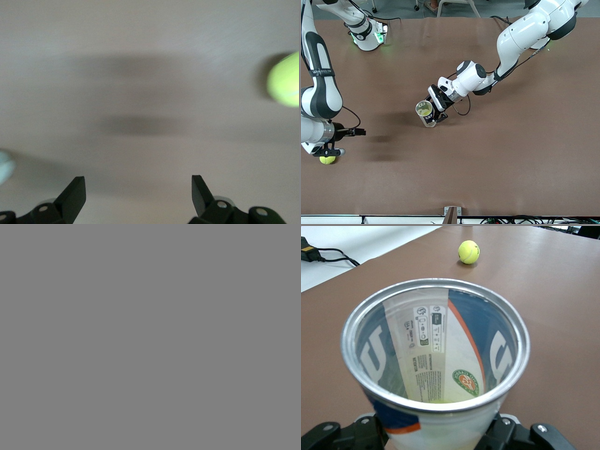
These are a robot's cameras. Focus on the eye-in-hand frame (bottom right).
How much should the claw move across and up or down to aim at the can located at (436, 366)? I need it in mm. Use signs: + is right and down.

(-6, -33)

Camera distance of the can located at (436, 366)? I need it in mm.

185

